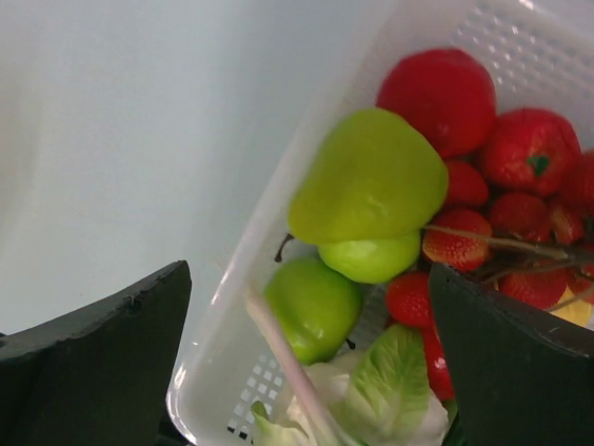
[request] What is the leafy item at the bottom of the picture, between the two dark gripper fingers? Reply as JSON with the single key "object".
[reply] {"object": "leafy green vegetable"}
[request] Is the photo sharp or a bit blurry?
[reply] A bit blurry
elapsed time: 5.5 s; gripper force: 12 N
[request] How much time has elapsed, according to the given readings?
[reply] 5.5 s
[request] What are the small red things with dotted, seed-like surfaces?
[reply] They look like strawberries.
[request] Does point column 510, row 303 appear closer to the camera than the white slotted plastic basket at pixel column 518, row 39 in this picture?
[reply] Yes.
